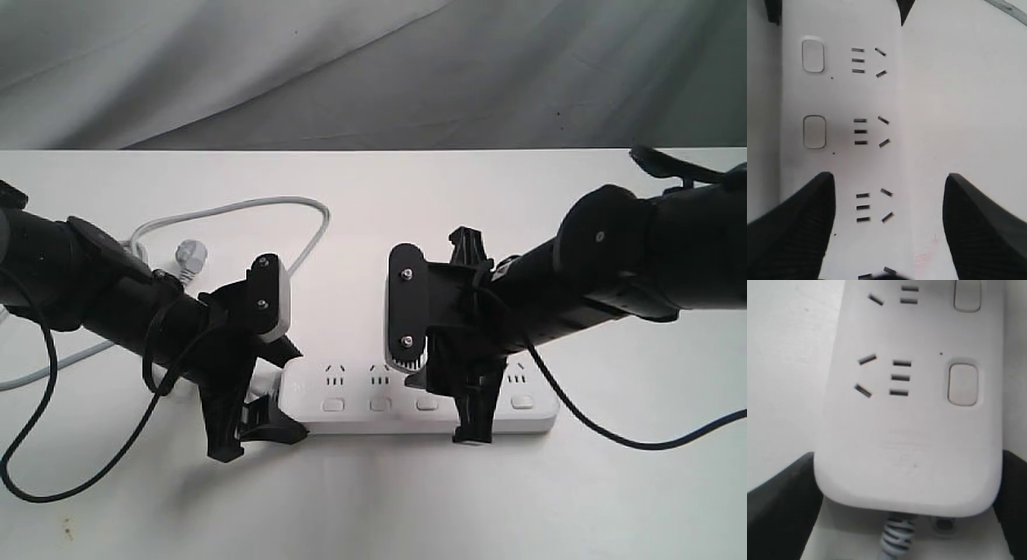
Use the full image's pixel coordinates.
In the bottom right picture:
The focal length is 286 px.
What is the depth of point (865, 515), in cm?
12.7
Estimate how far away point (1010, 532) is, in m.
0.062
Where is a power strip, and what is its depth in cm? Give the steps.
Pixel: (906, 415)
Edges: (826, 397), (1001, 399)
Apparent size = √((1001 - 826)² + (399 - 397)²) = 175 px
Actual size ≈ 7.1 cm
Distance = focal length × actual size / apparent size = 286 × 7.1 / 175 = 11.6 cm
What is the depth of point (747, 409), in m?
0.143
